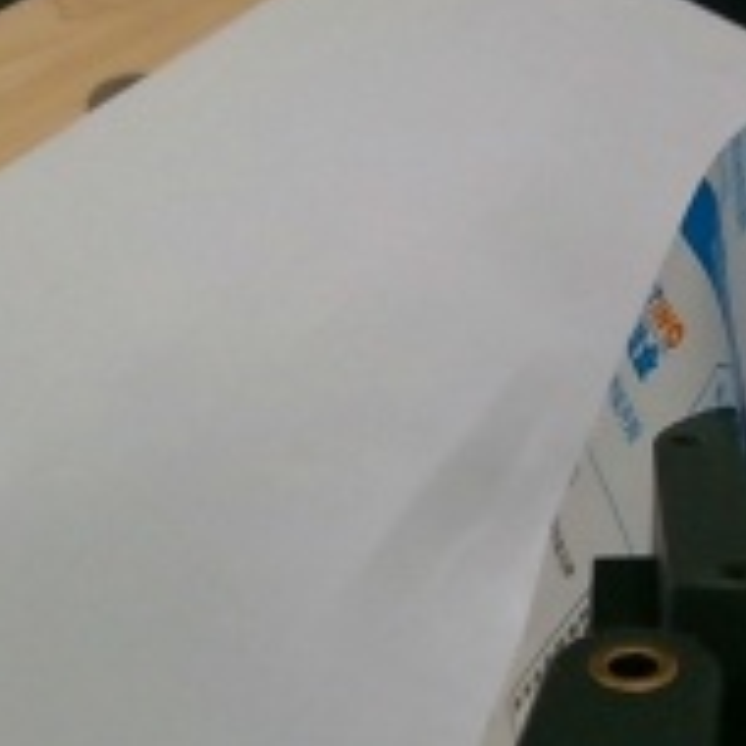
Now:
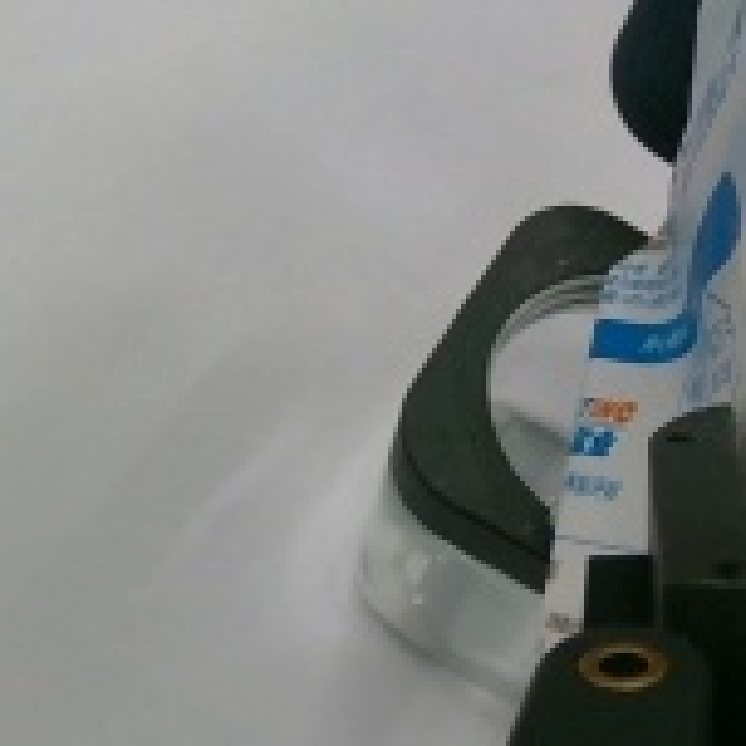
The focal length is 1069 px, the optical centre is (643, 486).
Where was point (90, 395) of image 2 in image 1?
[367, 475]
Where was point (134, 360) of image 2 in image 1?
[394, 453]
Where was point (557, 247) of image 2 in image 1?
hidden
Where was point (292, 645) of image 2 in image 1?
[515, 644]
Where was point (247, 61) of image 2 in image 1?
[454, 254]
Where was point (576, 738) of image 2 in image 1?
on the gripper
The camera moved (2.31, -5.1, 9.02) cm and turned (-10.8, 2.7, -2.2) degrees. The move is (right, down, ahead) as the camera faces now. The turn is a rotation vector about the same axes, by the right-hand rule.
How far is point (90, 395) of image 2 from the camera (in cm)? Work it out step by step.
In image 1: (367, 475)
Lens distortion: small
With the camera's turn undone = (367, 475) rotated by (10.8, -2.7, 2.2) degrees = (311, 257)
Shift in x = 311 - 90 = 221 px
Pixels from centre = 311 - 643 = -332 px
Depth = (focal length * move right - pixels from centre * move ahead) / shift = (1069 * 2.31 - (-332) * 9.02) / 221 = (2469.39 - (-2994.64)) / 221 = 5464.03 / 221 = 24.7 cm
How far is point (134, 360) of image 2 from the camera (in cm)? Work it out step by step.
In image 1: (394, 453)
Lens distortion: small
With the camera's turn undone = (394, 453) rotated by (10.8, -2.7, 2.2) degrees = (339, 235)
Shift in x = 339 - 134 = 205 px
Pixels from centre = 339 - 643 = -304 px
Depth = (focal length * move right - pixels from centre * move ahead) / shift = (1069 * 2.31 - (-304) * 9.02) / 205 = (2469.39 - (-2742.08)) / 205 = 5211.47 / 205 = 25.4 cm
